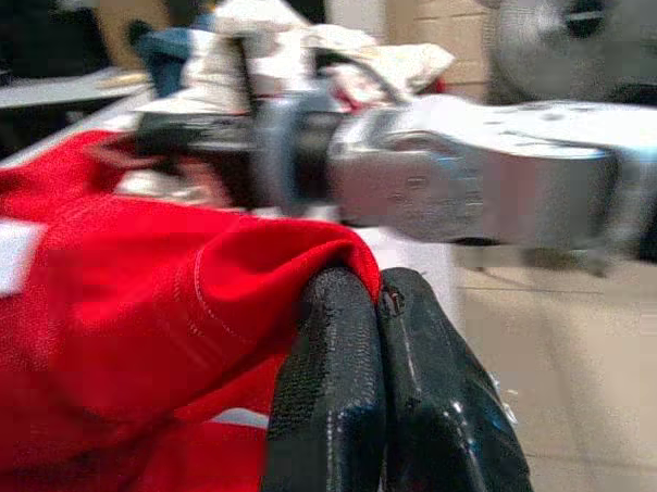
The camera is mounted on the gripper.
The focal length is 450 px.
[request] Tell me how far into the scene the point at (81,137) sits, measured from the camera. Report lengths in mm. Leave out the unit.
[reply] 257
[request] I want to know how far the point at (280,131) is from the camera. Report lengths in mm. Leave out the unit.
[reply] 198
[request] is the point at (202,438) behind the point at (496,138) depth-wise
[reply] Yes.
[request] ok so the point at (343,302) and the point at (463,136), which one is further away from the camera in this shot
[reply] point at (463,136)
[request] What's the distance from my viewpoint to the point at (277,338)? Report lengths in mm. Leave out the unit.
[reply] 102
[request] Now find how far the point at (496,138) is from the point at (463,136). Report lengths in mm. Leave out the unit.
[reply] 12
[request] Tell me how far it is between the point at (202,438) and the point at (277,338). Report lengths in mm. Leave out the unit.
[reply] 166
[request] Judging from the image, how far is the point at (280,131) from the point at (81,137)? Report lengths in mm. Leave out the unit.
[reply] 138
